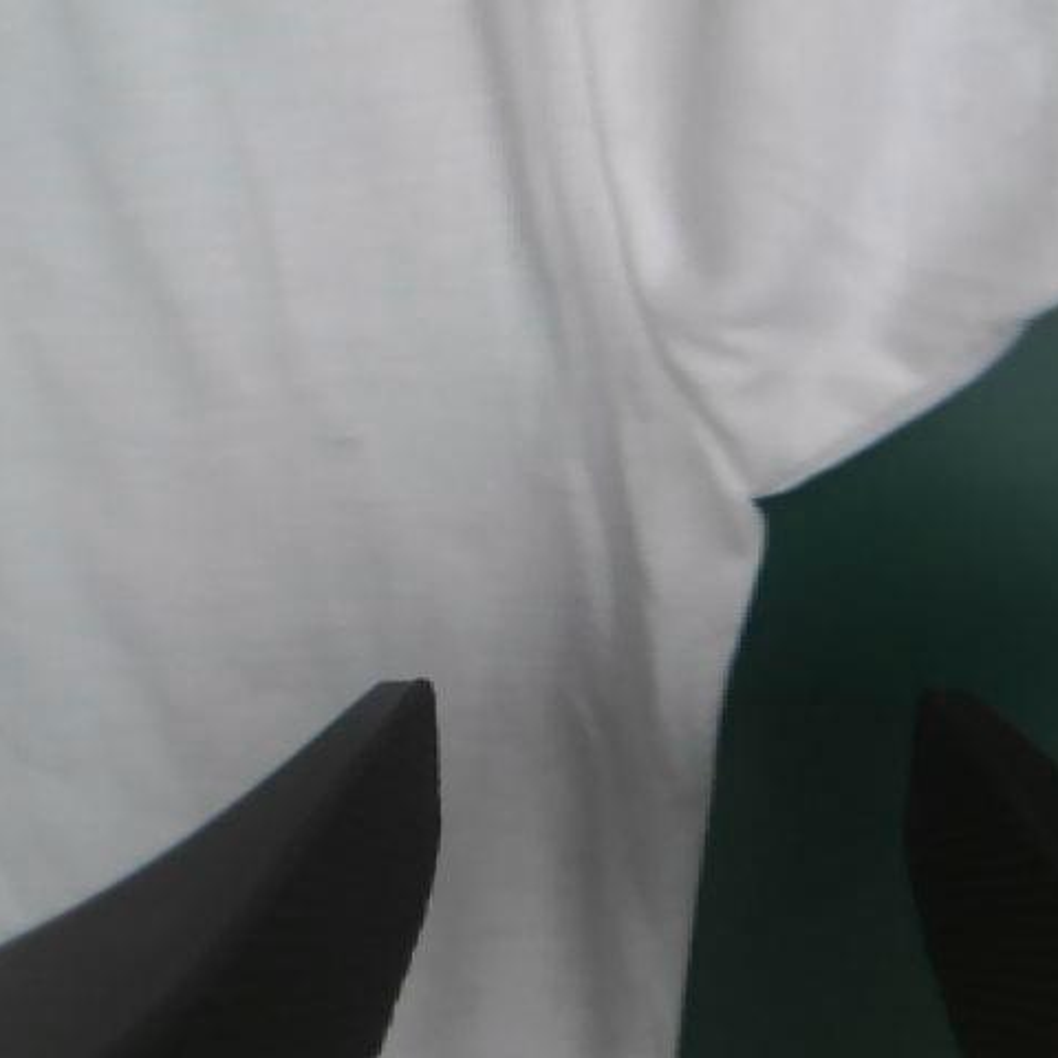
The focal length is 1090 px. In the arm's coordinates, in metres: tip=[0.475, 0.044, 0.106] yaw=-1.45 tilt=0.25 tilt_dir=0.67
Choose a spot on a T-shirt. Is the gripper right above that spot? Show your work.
T-shirt: pixel (292, 331)
Going straight down, the gripper lands at: (692, 698)
Gap right in the picture: about -0.055 m
Gap up in the picture: about 0.047 m
Picture right, in the arm's axes = (cos(yaw), sin(yaw)) = (cos(-1.45), sin(-1.45)) = (0.121, -0.993)
Picture up, in the arm's axes = (-sin(yaw), cos(yaw)) = (0.993, 0.121)
Move = gap right * picture right + gap up * picture up = -0.055 * (0.121, -0.993) + 0.047 * (0.993, 0.121) = (0.040, 0.060) m
Goal = tip + move = (0.475, 0.044) + (0.040, 0.060) = (0.515, 0.104) m
Distance to move = sqrt(0.040^2 + 0.060^2) = 0.072 m
Lined up (within 0.02 m)? 0.072 >= 0.02, so no
